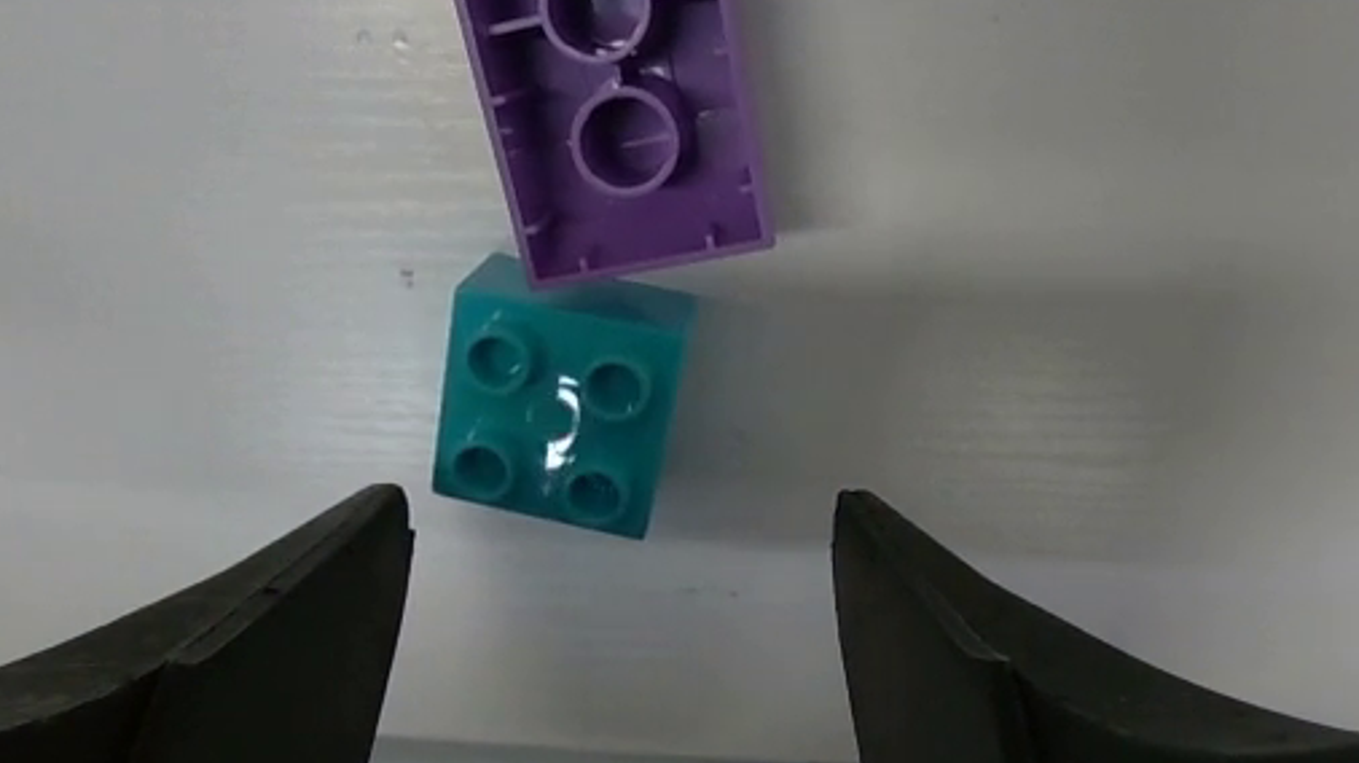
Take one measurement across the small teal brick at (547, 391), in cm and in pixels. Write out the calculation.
Real span ~ 3.1 cm
Edge pixels: (446, 370), (672, 419)
Apparent span = sqrt((672 - 446)**2 + (419 - 370)**2) = 231 px
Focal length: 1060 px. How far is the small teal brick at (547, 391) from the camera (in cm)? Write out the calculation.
Distance = focal length * real span / apparent span = 1060 * 3.1 / 231 = 14.2 cm
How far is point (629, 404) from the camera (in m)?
0.14
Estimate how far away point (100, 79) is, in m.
0.15
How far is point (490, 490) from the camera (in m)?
0.14
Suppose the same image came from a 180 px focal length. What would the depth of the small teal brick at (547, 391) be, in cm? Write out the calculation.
Distance = focal length * real span / apparent span = 180 * 3.1 / 231 = 2.4 cm
